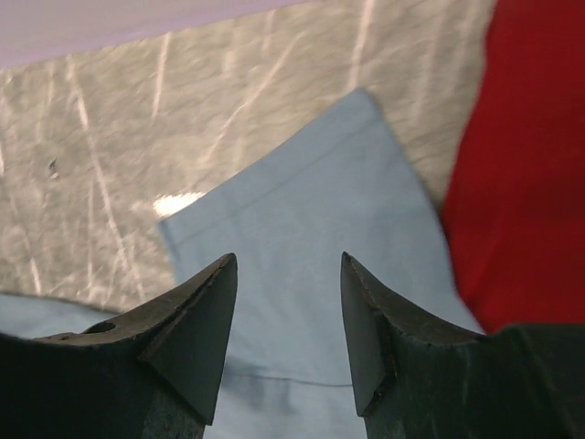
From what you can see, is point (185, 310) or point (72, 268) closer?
point (185, 310)

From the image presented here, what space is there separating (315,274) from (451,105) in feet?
0.469

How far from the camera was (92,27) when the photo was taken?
270 mm

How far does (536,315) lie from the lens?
0.664 ft

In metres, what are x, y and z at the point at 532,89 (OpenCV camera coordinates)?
(0.123, -0.068, 0.188)

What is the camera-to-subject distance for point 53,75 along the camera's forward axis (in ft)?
0.962

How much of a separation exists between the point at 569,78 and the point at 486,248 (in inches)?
3.84

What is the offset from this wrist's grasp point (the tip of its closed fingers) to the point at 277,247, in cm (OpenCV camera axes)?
(-1.1, 0.3, 11.3)

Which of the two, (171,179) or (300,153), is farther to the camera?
(171,179)

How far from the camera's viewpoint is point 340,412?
26.5 cm

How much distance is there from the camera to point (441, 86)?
0.224 metres

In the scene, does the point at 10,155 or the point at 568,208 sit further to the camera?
the point at 10,155

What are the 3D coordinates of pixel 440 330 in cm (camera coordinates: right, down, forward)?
(2.8, 2.3, 7.1)

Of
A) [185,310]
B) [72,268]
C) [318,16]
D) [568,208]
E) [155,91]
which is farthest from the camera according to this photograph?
[72,268]

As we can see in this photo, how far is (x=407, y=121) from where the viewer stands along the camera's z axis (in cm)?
23.1

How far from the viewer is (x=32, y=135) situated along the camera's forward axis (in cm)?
30.5

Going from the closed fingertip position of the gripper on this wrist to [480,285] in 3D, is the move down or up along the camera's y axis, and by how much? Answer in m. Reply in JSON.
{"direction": "down", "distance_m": 0.022}

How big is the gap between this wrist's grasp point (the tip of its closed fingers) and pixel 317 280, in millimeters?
113

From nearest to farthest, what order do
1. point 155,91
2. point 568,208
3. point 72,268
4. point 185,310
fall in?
point 185,310, point 568,208, point 155,91, point 72,268

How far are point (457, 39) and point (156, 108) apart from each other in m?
0.215

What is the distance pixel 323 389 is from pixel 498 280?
0.146 metres

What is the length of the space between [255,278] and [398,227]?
0.110 meters

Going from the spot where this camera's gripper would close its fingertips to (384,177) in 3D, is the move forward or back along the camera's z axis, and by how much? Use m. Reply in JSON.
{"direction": "forward", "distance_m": 0.089}

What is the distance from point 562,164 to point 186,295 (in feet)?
0.668

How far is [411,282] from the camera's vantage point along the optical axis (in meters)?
0.240

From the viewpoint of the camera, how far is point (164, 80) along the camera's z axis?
0.884 ft

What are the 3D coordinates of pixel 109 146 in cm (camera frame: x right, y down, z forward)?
(-15.4, -5.7, 28.8)
